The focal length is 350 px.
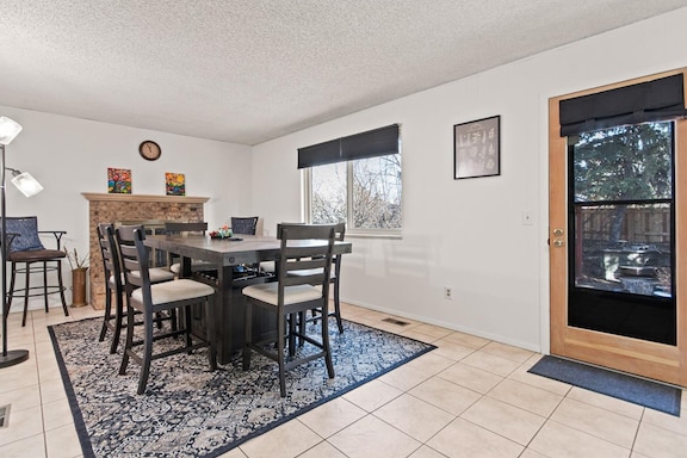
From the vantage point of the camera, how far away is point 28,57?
2.79 meters

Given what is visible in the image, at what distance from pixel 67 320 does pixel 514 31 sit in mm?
5017

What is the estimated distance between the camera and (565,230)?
2.83m

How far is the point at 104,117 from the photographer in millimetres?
4492

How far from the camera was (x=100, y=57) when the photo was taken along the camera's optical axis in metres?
2.81

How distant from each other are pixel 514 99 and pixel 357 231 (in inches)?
89.3

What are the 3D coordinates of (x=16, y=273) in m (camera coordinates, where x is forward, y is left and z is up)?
(3.98, 3.82, -0.52)

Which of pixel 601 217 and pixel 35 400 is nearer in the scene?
pixel 35 400

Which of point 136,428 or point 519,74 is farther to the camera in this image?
point 519,74

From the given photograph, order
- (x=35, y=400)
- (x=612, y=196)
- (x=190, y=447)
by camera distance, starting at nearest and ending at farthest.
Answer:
(x=190, y=447) → (x=35, y=400) → (x=612, y=196)

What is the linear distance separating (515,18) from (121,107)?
165 inches

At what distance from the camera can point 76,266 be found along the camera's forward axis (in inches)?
176

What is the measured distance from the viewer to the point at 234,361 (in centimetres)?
263

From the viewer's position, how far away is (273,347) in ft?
9.54

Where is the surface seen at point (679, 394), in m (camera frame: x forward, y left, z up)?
(2.29, -2.09, -1.03)

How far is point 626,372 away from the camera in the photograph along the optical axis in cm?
259

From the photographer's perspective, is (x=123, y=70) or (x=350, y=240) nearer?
(x=123, y=70)

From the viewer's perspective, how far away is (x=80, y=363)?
2.60 metres

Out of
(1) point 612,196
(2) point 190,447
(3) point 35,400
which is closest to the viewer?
(2) point 190,447

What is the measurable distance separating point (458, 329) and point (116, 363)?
117 inches

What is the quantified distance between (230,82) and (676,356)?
13.6 ft

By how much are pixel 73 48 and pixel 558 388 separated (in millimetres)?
4274

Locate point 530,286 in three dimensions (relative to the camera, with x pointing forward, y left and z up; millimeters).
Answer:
(3015, -1553, -482)
